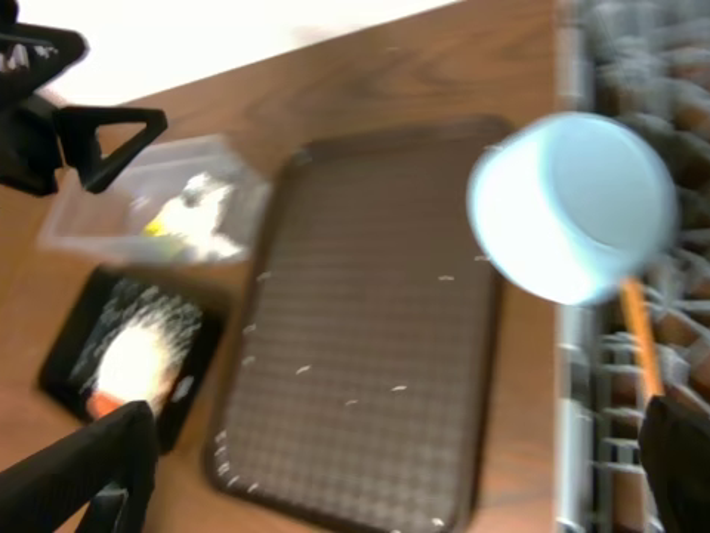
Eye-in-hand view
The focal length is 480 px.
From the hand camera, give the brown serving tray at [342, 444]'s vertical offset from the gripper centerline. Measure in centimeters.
Target offset 26.3 centimeters down.

